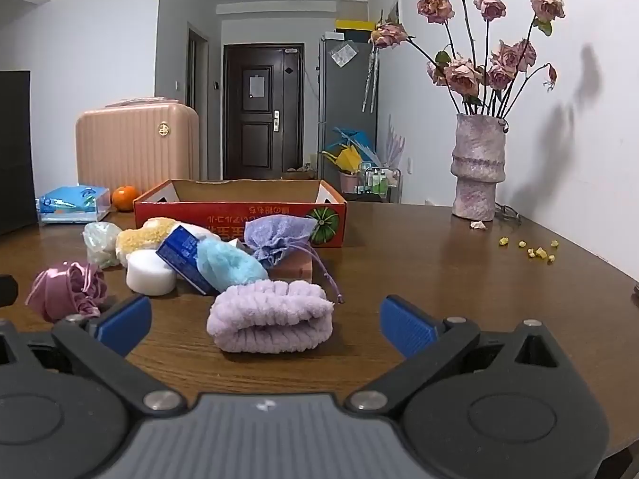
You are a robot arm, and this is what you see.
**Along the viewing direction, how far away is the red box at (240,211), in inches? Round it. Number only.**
20

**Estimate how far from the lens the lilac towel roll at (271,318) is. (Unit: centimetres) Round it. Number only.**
27

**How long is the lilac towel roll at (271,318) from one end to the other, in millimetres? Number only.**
101

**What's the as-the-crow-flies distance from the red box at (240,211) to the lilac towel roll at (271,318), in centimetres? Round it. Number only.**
27

